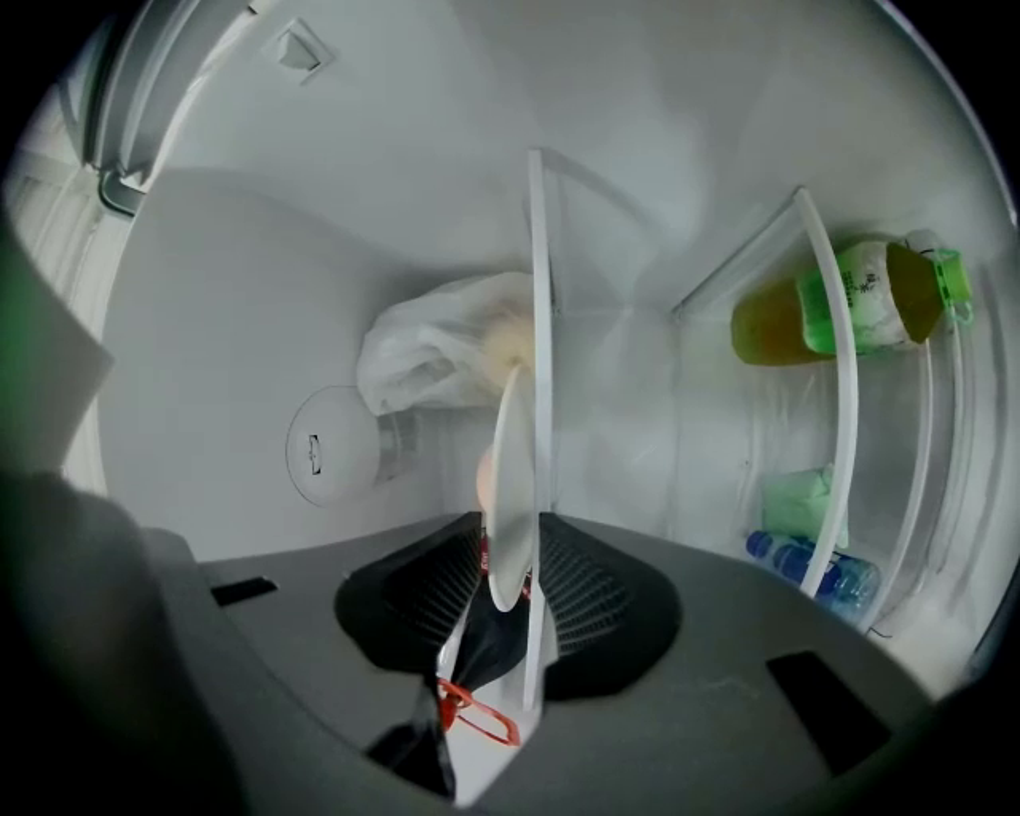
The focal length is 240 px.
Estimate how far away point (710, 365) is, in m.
0.318
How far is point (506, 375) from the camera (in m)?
0.224
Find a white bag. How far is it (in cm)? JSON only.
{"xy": [434, 349], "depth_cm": 22.5}
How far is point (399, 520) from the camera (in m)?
0.303
